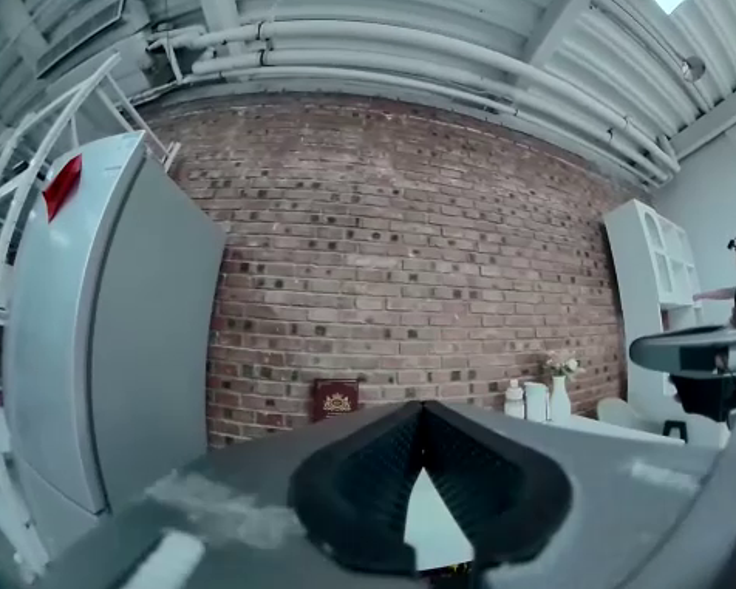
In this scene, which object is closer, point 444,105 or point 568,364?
point 568,364

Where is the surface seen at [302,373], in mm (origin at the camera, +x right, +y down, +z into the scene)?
(-252, 296, 871)

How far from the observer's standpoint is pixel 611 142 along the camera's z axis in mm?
894

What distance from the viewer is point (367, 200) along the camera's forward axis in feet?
3.301

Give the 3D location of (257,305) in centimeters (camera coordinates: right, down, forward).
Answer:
(-43.8, 4.5, 91.2)

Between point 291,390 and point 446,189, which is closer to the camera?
point 291,390

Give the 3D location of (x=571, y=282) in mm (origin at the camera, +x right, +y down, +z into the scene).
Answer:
(1082, -56, 962)

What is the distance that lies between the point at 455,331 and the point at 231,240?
40.45 inches

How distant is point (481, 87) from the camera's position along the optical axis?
0.912m

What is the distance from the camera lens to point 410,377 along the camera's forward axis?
2.870 feet

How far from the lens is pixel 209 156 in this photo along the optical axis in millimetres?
1035

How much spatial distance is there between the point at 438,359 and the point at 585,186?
1.612m

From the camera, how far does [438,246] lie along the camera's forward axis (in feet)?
3.196

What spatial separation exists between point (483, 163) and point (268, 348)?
139.3cm

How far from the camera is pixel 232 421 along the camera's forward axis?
2.712 feet

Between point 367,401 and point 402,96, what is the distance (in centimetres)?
163.6

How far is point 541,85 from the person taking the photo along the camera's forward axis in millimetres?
798

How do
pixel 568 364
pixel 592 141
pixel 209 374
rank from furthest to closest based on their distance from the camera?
pixel 592 141, pixel 209 374, pixel 568 364

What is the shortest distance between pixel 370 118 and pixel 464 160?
22.66 inches

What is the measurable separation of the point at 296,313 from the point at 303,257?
225mm

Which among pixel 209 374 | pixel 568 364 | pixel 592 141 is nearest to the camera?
pixel 568 364

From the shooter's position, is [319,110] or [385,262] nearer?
[385,262]

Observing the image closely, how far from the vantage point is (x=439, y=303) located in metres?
0.930
